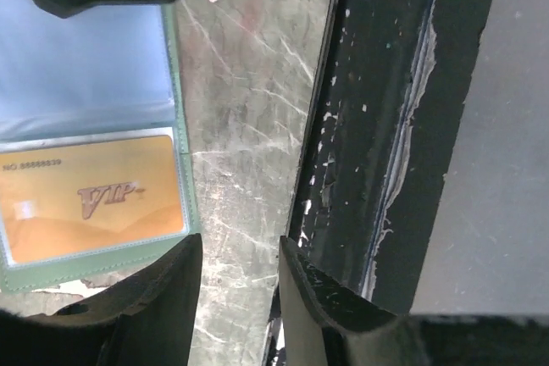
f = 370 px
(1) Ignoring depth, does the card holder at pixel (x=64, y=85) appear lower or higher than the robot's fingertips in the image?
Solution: higher
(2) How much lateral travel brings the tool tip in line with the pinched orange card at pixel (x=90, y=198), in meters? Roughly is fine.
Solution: left: 0.08 meters
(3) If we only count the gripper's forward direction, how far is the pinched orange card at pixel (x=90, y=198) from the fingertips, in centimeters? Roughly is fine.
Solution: approx. 4 centimeters
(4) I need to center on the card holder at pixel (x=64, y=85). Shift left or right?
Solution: left
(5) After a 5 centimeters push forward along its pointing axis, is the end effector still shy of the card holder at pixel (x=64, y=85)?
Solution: yes
